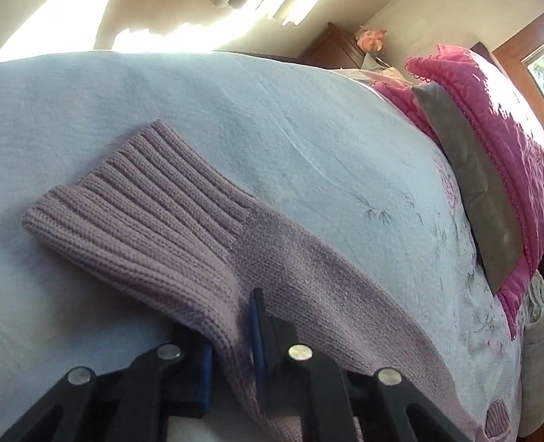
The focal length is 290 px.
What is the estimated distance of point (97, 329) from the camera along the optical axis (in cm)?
8.6

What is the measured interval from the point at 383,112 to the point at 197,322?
1.388 feet

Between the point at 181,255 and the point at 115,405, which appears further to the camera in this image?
the point at 181,255

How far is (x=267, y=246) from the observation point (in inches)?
5.64

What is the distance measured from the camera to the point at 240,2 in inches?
23.54

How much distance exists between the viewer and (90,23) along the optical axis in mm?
482

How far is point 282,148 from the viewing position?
20.2 cm

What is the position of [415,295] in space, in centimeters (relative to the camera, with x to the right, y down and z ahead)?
(12.0, 5.9, 21.4)

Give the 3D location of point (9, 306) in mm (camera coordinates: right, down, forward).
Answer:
(-92, 30, 68)

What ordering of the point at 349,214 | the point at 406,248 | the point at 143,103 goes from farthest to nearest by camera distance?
the point at 406,248, the point at 349,214, the point at 143,103

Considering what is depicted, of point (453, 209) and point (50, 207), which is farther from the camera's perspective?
point (453, 209)

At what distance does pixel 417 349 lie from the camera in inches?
6.66

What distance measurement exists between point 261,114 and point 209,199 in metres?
0.104

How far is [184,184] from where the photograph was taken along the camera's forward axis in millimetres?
135

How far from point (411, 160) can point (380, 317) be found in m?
0.268

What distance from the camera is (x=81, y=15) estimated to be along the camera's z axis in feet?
1.456

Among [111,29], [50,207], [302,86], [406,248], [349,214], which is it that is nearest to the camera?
[50,207]

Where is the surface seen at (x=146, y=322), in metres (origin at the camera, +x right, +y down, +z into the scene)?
(-0.047, 0.039, 0.099)

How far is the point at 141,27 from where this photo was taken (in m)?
0.608

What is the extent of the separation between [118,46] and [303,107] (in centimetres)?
67.0

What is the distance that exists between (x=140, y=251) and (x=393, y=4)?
82.82 inches

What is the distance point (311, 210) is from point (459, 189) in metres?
0.494

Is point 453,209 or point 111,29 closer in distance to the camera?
point 453,209
